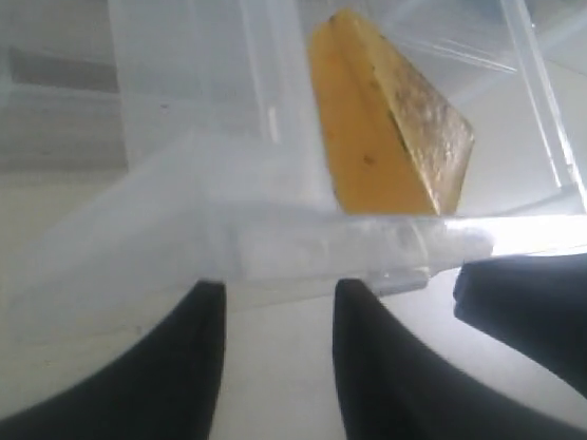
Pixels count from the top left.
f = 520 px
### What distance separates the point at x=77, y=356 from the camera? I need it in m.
Roughly 0.250 m.

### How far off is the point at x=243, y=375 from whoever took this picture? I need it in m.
Roughly 0.302 m.

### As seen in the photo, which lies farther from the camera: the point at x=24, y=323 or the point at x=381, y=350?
The point at x=24, y=323.

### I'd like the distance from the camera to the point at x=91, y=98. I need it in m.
Roughly 0.228 m.

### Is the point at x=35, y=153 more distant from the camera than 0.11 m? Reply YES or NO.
YES.

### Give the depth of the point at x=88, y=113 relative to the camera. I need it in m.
Roughly 0.238 m.

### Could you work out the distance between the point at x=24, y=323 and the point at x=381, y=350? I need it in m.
Roughly 0.207 m.

